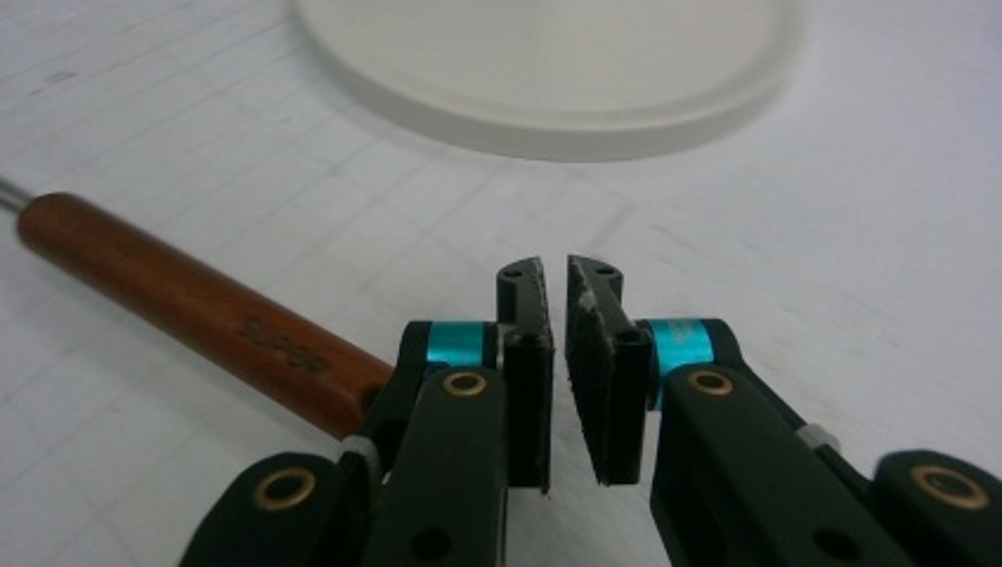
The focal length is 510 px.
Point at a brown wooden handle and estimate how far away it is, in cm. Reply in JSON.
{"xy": [322, 376], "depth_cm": 9.8}
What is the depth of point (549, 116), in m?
0.16
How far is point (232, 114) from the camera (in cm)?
17.0
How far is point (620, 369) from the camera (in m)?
0.07
